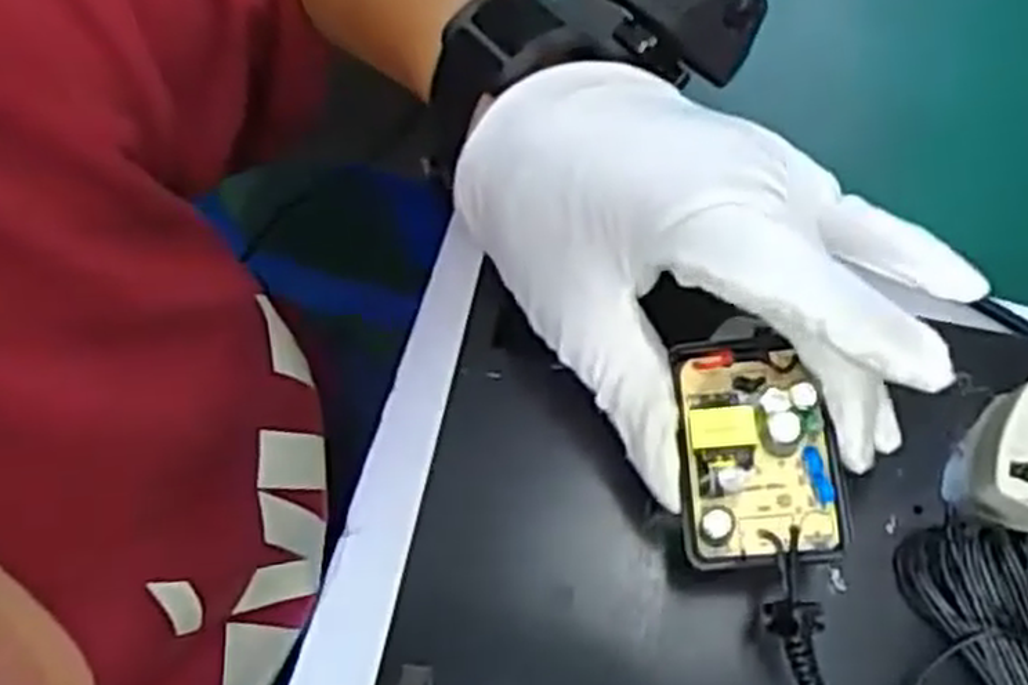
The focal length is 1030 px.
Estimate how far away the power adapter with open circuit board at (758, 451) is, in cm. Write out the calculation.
Opposite edges: (758, 333), (758, 564)
True size ≈ 5.8 cm
Apparent size = 564 - 333 = 231 px
Distance from the camera = focal length × true size / apparent size = 1030 × 5.8 / 231 = 25.9 cm
